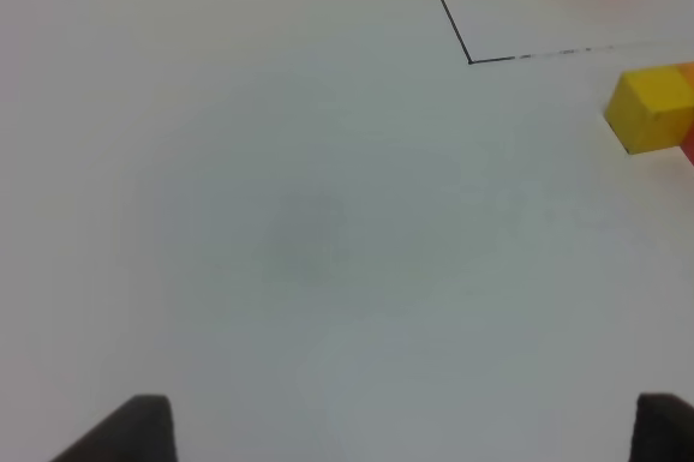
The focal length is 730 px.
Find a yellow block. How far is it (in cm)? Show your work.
Location: (654, 107)
Endpoints: (647, 70), (660, 148)
Apparent size = sqrt((660 - 647)**2 + (148 - 70)**2) = 79 px
Real size ~ 5.1 cm
Distance = focal length * real size / apparent size = 730 * 5.1 / 79 = 47.1 cm
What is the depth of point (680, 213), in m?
0.456
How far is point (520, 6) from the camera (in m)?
0.571
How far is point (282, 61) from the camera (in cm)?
52.5
